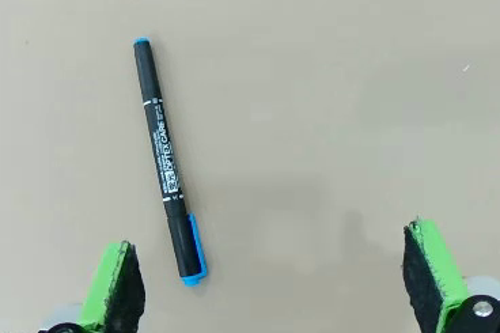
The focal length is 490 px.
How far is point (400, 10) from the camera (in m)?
0.24
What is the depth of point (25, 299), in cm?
26.5
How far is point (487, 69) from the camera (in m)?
0.23
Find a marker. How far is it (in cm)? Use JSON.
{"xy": [182, 223], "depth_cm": 24.4}
